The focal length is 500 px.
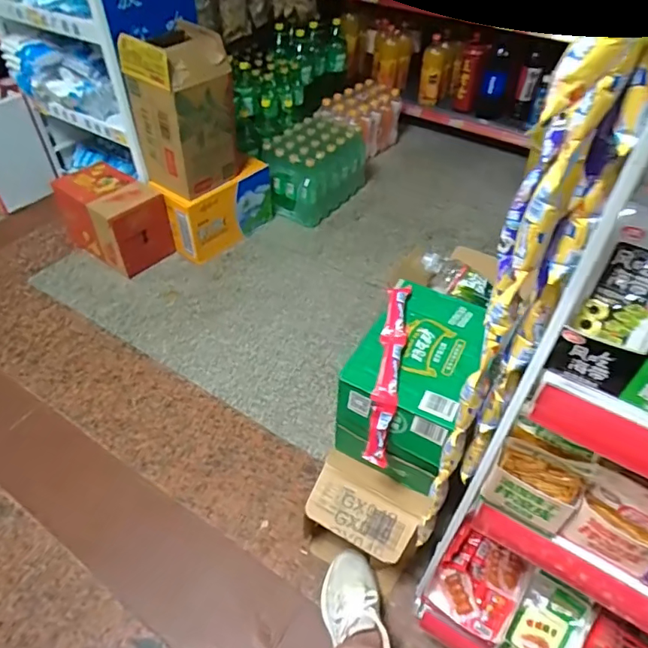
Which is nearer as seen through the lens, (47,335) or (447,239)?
(47,335)

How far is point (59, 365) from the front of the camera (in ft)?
4.304

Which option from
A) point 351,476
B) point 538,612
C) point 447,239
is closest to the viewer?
point 538,612

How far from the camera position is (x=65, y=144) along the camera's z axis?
1.876m

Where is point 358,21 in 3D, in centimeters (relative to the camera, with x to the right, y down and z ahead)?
(15.3, -132.8, 219.4)

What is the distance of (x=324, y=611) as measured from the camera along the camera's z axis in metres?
0.881

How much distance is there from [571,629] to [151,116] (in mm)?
1465

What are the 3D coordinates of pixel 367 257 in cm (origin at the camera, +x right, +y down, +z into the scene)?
(14.0, -21.6, 162.3)

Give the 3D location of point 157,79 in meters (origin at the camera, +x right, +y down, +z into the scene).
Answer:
(-0.408, -0.599, 1.225)

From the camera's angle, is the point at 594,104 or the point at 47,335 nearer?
the point at 594,104

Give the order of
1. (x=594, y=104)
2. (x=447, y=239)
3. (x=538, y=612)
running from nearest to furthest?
(x=594, y=104) → (x=538, y=612) → (x=447, y=239)

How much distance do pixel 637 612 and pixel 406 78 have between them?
7.121ft

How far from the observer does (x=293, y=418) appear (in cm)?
119.8

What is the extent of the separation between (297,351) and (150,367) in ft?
1.272

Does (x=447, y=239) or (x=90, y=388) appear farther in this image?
(x=447, y=239)

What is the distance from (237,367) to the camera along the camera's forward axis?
1.303m

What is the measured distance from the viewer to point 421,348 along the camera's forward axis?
812 mm

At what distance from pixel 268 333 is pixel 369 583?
70.3cm

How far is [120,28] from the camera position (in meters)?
1.247

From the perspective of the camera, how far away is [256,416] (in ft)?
3.920

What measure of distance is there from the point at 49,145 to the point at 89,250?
0.556 meters

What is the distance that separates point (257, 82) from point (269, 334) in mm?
1028

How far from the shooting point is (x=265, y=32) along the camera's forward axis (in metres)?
1.936
